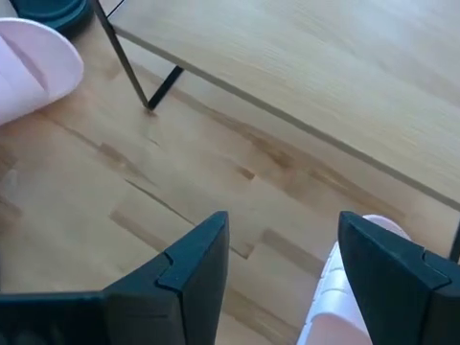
how much to move the arm left or right and up or down so it lines up with the pink slide @ (19, 62)
Give it in centimetres. Round it.
Left: 27 centimetres, up: 5 centimetres
Sideways move to line up with the black frame bar @ (149, 103), please. Give it in centimetres. Round it.
Left: 15 centimetres
How far should I advance the hand so its fingertips are level with the black frame bar @ (149, 103)? Give it in centimetres. Round it.
30 centimetres
